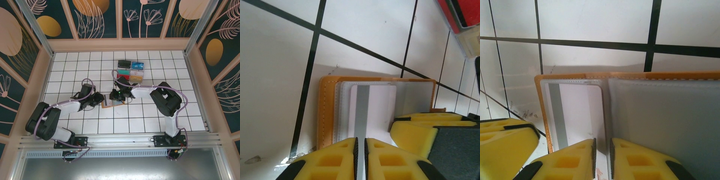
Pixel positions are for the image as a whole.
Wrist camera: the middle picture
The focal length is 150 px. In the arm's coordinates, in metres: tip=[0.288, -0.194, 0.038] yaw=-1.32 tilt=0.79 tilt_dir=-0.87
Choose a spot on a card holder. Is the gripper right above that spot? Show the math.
Card holder: at (327, 112)
Going straight down, the gripper lands at: (347, 137)
Gap right in the picture ≈ -0.012 m
Gap up in the picture ≈ 0.019 m
Picture right, in the arm's axes = (cos(yaw), sin(yaw)) = (cos(-1.32), sin(-1.32)) = (0.248, -0.969)
Picture up, in the arm's axes = (-sin(yaw), cos(yaw)) = (0.969, 0.248)
Move = gap right × picture right + gap up × picture up = -0.012 × (0.248, -0.969) + 0.019 × (0.969, 0.248) = (0.015, 0.016) m
New position = tip + move = (0.288, -0.194) + (0.015, 0.016) = (0.303, -0.178) m
Distance to move = √(0.015² + 0.016²) = 0.022 m
Lined up (within 0.02 m)? 0.022 ≥ 0.02, so no
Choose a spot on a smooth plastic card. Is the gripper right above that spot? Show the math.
Smooth plastic card: at (379, 109)
Going straight down, the gripper lands at: (347, 137)
Gap right in the picture ≈ 0.032 m
Gap up in the picture ≈ 0.015 m
Picture right, in the arm's axes = (cos(yaw), sin(yaw)) = (cos(-1.32), sin(-1.32)) = (0.248, -0.969)
Picture up, in the arm's axes = (-sin(yaw), cos(yaw)) = (0.969, 0.248)
Move = gap right × picture right + gap up × picture up = 0.032 × (0.248, -0.969) + 0.015 × (0.969, 0.248) = (0.022, -0.027) m
New position = tip + move = (0.288, -0.194) + (0.022, -0.027) = (0.310, -0.221) m
Distance to move = √(0.022² + (-0.027)²) = 0.035 m
Lined up (within 0.02 m)? 0.035 ≥ 0.02, so no
